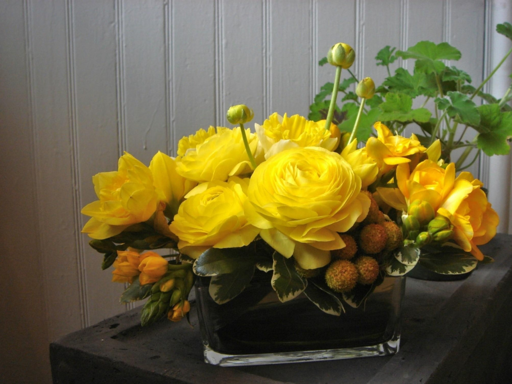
What's the end-to-end length of the clear glass vase located at (296,326)?
15.0 centimetres

Find the true width of the green stem located at (333,98).
0.4 centimetres

What width must the gripper clear to close on the variegated green leaf located at (286,278)?
1.9 centimetres

